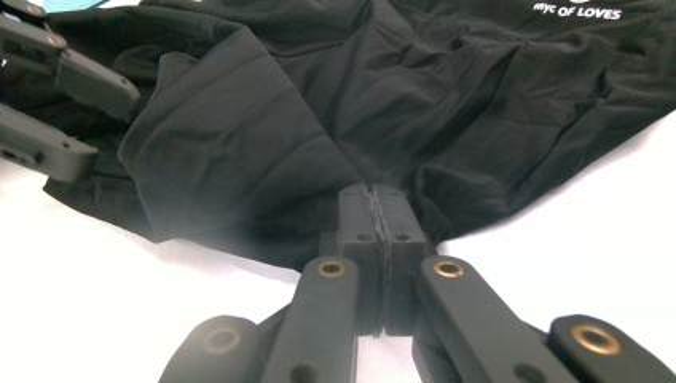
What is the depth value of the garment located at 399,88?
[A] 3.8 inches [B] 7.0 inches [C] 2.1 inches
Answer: B
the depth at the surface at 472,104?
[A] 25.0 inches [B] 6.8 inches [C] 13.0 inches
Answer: B
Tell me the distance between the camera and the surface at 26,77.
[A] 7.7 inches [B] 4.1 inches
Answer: A
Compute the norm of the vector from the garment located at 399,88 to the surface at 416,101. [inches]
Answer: 0.5 inches
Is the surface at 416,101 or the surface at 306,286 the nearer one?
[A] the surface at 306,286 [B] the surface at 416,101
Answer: A
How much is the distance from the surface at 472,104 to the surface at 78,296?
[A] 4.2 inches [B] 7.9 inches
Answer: B
